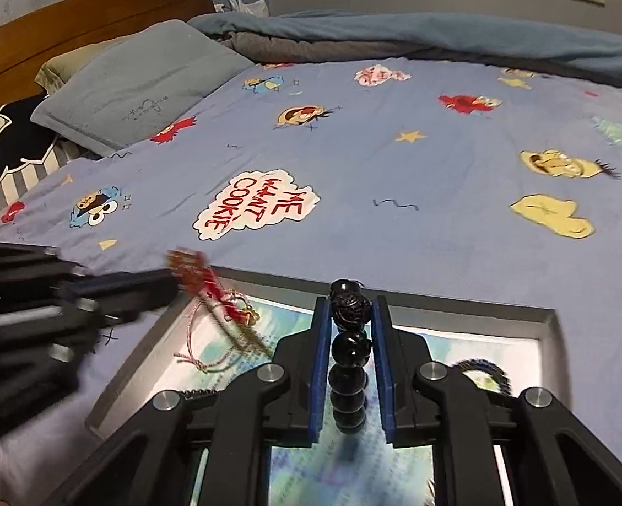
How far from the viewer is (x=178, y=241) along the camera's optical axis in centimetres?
39.9

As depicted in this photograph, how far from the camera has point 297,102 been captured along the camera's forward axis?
0.718 metres

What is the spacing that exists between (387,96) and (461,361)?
0.623 meters

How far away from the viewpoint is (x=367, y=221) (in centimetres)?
36.4

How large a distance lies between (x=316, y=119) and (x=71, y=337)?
23.57 inches

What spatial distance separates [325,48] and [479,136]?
0.735 metres

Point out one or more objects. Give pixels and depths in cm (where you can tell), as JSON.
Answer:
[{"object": "grey tray", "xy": [540, 322], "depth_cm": 19.5}, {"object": "pink cord", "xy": [204, 339]}]

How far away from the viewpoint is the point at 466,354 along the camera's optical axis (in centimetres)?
21.6

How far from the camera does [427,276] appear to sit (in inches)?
11.31

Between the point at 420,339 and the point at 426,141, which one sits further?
the point at 426,141

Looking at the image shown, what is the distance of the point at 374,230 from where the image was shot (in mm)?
349

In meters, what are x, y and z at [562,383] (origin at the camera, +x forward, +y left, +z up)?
(0.151, -0.147, -0.083)

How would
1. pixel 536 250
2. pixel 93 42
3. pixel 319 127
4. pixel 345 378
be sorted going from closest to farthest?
pixel 345 378, pixel 536 250, pixel 319 127, pixel 93 42

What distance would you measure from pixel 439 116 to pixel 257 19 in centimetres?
95.2

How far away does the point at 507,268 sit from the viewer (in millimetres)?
269

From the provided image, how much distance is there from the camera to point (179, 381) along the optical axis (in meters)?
0.250

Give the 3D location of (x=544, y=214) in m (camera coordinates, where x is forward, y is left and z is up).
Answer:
(0.308, -0.256, 0.038)

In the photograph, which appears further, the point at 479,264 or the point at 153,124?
the point at 153,124
